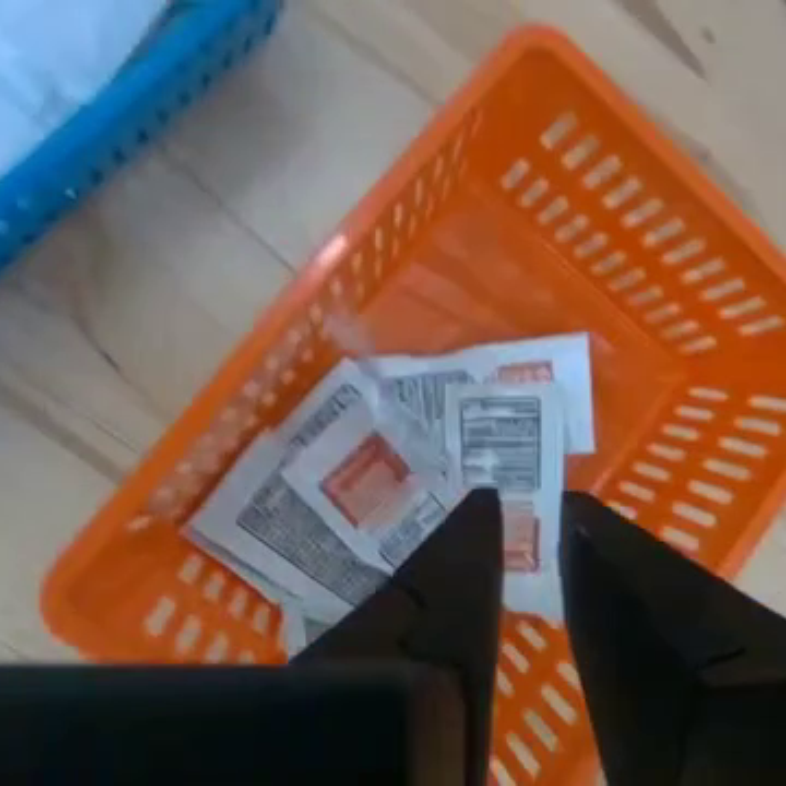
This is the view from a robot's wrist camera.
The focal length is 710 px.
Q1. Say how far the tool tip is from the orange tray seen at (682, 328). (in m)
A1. 0.112 m

